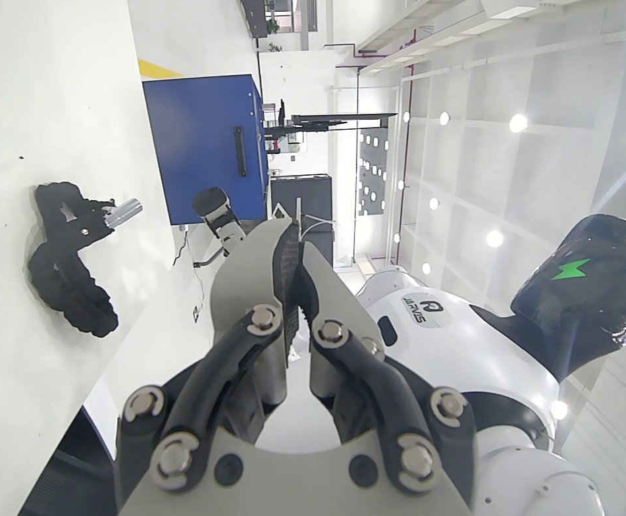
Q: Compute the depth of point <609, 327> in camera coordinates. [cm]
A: Around 45.0 centimeters.
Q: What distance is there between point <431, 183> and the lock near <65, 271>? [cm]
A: Straight line: 672.7 centimeters.
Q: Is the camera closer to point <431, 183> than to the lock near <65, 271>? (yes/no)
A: no
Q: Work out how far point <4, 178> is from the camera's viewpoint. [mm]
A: 270 millimeters.
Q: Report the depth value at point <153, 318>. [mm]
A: Its depth is about 1945 millimeters.
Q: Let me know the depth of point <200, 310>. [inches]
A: 118.7 inches or so.
